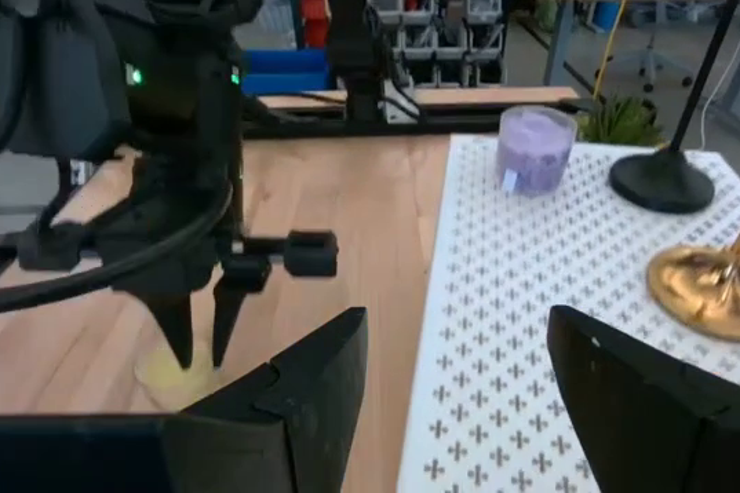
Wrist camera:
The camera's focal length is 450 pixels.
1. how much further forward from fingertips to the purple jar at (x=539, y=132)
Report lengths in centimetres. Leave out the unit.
21
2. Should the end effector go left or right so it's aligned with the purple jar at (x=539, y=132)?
right
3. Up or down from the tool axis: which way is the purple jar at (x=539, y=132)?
up
